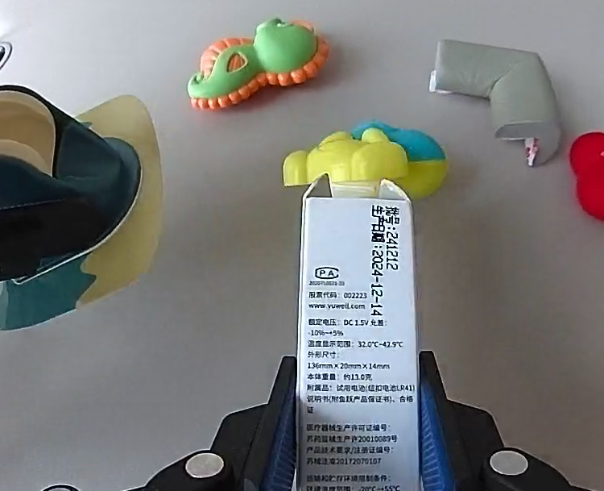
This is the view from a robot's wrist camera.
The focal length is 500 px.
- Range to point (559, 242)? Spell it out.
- twenty centimetres
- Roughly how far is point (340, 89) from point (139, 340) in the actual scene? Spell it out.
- seventeen centimetres
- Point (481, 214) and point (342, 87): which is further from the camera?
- point (342, 87)
